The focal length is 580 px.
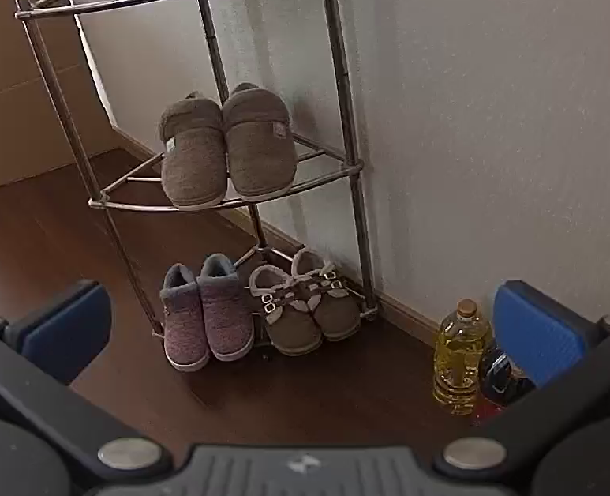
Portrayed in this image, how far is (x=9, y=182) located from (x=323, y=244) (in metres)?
1.375

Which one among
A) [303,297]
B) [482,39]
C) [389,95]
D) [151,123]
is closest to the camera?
[482,39]

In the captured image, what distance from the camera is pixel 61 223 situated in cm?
184.0

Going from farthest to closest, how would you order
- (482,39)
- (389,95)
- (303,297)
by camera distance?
(303,297) → (389,95) → (482,39)

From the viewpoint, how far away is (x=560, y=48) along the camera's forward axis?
65.0 cm

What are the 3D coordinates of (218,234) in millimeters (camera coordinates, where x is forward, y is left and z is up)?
(1707, 248, 38)

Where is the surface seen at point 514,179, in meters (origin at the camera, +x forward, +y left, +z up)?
(0.834, -0.309, 0.094)

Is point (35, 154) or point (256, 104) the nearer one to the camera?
point (256, 104)

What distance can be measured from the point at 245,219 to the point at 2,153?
110.9 centimetres

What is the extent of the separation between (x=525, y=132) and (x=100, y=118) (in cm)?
173.3

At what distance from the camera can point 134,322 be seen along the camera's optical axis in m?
1.495

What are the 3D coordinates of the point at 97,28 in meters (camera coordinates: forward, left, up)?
(1.721, 0.672, 0.687)

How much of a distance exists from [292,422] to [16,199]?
4.512ft

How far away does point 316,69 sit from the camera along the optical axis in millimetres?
1024

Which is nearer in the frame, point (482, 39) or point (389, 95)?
point (482, 39)

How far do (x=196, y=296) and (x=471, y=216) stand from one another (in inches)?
24.16

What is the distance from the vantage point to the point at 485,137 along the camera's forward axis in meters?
0.828

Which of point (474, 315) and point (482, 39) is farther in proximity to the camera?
point (474, 315)

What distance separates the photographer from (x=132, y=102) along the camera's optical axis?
5.944 feet

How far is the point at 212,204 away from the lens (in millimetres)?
1010

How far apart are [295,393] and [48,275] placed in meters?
0.869

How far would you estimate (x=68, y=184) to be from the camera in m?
2.003

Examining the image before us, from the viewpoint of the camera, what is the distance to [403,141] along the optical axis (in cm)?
96.7
